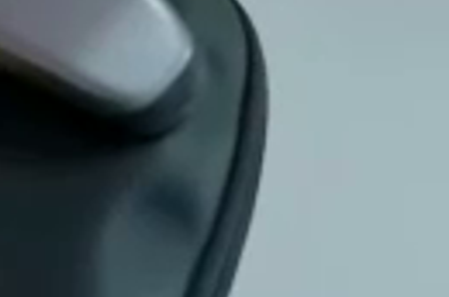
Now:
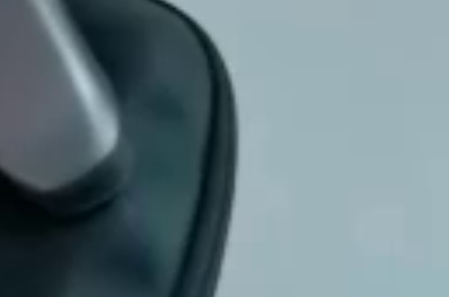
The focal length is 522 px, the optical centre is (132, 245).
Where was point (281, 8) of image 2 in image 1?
hidden
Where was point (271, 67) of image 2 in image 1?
hidden
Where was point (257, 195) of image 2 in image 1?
hidden
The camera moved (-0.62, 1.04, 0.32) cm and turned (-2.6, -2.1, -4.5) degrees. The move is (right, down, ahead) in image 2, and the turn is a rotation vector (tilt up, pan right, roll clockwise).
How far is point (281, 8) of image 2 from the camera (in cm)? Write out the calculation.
Same point in image 1: hidden, so can't triangulate
Estimated depth ≈ 86.0 cm
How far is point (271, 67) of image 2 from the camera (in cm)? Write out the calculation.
Same point in image 1: hidden, so can't triangulate
Estimated depth ≈ 92.1 cm
